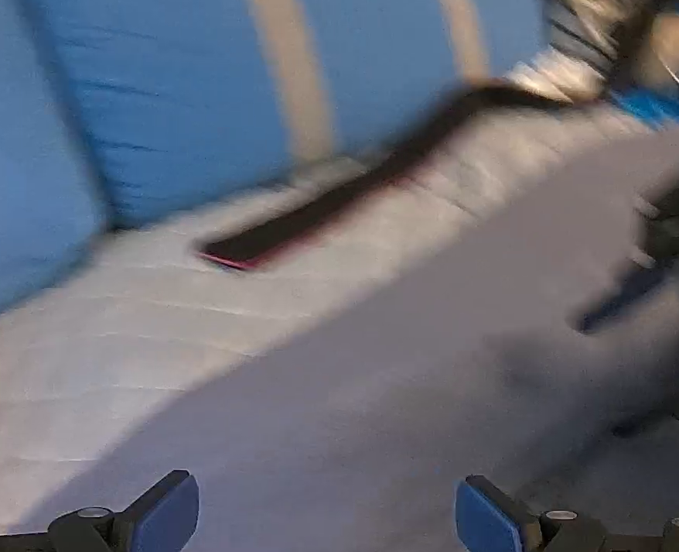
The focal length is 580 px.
what is distance of the point at column 486, row 48 to the camera
Reply in plain English.
Answer:
It's about 587 mm away.
Depth of the trousers near column 368, row 388 from the viewer? Reply in plain English.
Answer:
That's 290 mm.
What's farther from the viewpoint: the point at column 389, row 361 or the point at column 605, row 478? Reply in plain English.
Answer:
The point at column 389, row 361 is farther.
Is the point at column 346, row 181 in front of the point at column 510, row 90, as seen from the camera?
Answer:
Yep
